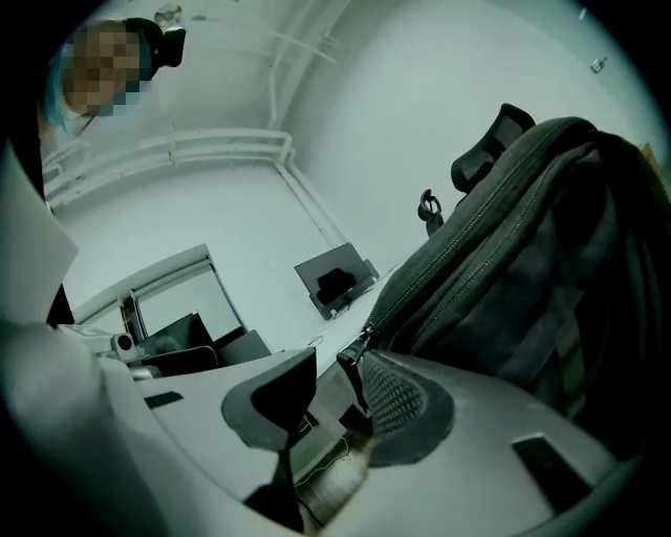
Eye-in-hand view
Query: From the camera, how far is point (452, 179)? Use metres. A rough figure will do.
Result: 0.5 metres.
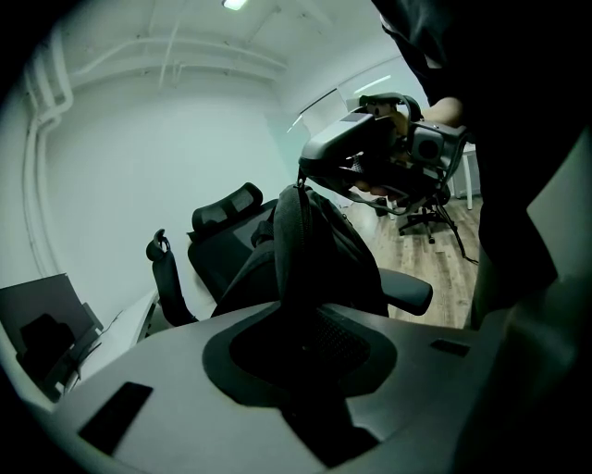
Query: From the camera, how far is point (285, 130)? Use metres. A rough figure will do.
Result: 2.4 metres.
